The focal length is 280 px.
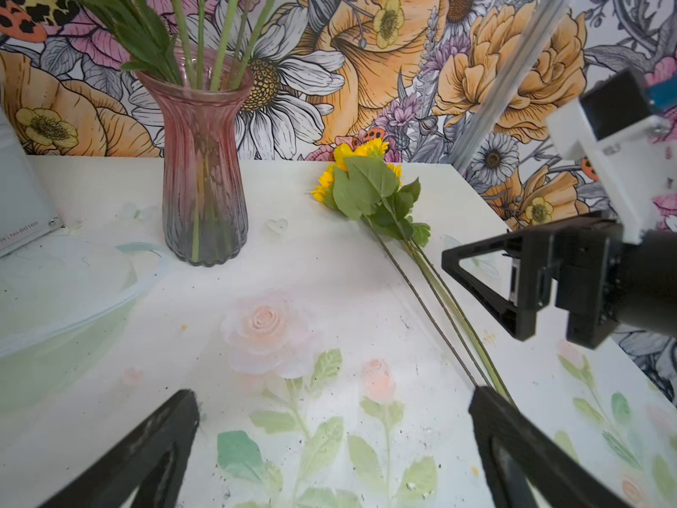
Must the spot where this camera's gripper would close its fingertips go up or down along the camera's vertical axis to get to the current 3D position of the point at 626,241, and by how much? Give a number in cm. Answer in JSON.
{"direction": "up", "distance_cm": 5.4}

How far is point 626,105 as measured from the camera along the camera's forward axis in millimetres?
157

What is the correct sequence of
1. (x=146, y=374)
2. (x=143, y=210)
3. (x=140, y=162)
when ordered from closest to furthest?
(x=146, y=374), (x=143, y=210), (x=140, y=162)

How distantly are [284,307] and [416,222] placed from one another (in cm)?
31.8

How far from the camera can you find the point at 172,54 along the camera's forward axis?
205 millimetres

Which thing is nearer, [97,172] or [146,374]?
[146,374]

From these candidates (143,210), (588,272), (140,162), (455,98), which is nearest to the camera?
(588,272)

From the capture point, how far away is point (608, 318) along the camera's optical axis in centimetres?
17.1

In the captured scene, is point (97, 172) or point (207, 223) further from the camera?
point (97, 172)

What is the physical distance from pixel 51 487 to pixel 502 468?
0.317 meters

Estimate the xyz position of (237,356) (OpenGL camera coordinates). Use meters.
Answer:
(-0.111, -0.104, -0.315)

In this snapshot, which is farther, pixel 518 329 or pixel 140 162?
pixel 140 162

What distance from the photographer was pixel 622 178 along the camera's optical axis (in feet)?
0.553

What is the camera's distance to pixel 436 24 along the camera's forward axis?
1.656 feet

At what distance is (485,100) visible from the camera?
26.79 inches

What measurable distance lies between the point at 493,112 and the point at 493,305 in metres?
0.665

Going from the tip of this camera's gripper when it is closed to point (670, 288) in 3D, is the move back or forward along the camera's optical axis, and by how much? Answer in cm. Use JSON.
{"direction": "forward", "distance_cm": 5.2}

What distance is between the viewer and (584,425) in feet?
1.237

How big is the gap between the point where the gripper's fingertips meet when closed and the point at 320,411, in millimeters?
234

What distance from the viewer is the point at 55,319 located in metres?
0.290

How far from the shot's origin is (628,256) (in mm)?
162

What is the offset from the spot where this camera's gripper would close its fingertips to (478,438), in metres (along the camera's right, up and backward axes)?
(0.046, -0.009, 0.002)

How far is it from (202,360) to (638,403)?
0.601m

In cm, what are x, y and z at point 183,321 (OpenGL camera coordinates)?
(-17.5, -7.0, -32.3)

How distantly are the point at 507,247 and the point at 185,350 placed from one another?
1.027 feet

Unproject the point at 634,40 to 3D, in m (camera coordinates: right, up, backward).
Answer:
(0.492, 0.333, -0.466)

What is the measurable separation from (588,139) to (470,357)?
0.285m
